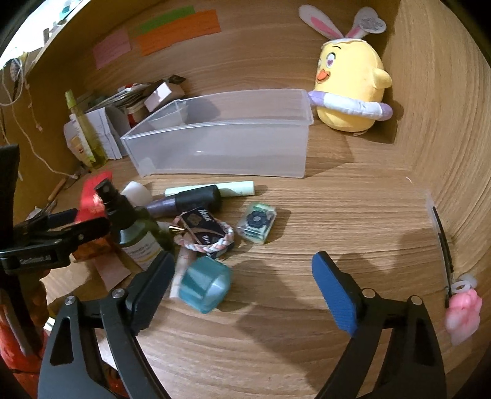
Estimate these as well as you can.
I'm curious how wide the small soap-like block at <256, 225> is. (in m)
0.029 m
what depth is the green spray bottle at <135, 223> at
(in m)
0.127 m
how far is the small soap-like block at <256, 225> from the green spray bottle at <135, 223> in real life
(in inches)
3.9 in
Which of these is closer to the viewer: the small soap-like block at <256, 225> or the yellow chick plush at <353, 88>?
the small soap-like block
